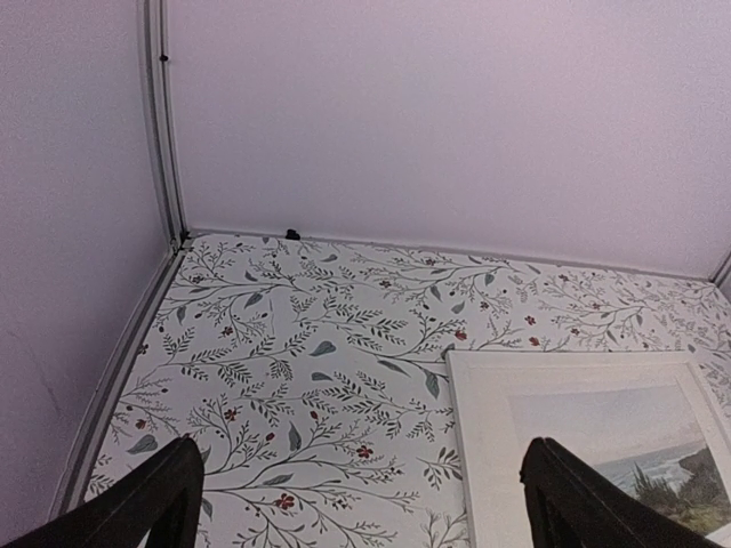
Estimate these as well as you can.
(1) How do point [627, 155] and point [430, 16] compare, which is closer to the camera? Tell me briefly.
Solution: Point [430, 16] is closest.
